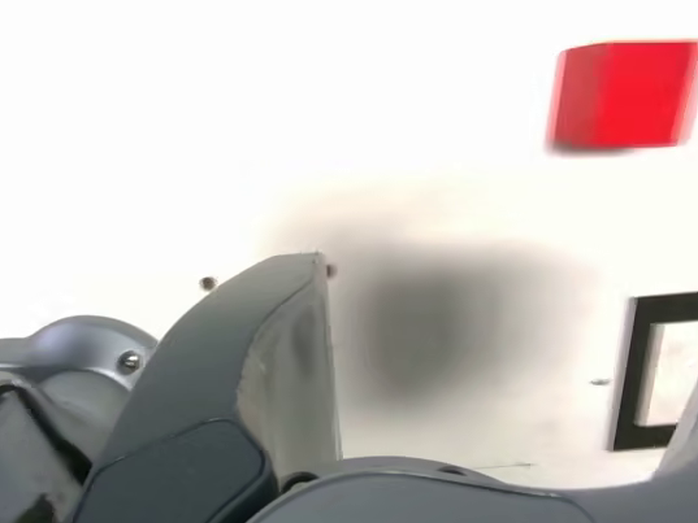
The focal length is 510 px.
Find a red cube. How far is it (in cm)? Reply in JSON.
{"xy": [624, 94], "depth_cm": 20.4}
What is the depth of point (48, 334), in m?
0.27
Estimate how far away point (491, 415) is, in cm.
30.8
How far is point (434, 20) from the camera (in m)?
0.23
